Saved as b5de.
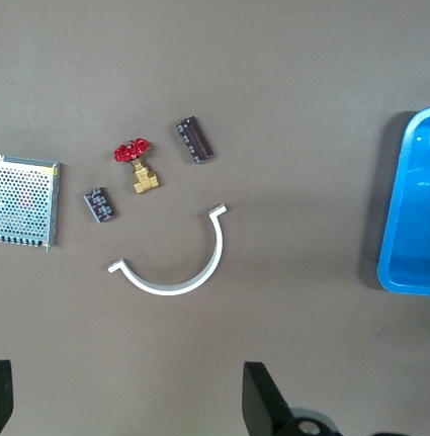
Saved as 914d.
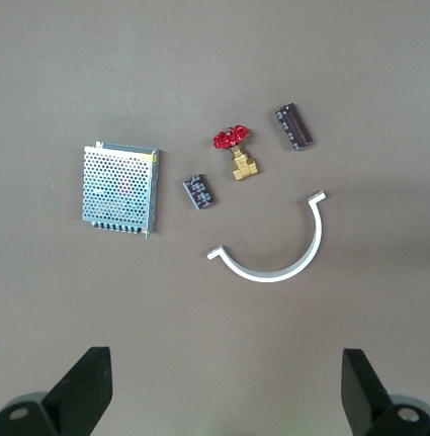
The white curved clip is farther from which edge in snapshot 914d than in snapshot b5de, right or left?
left

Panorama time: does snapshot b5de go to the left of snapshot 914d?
no

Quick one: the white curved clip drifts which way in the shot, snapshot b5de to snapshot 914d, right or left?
right

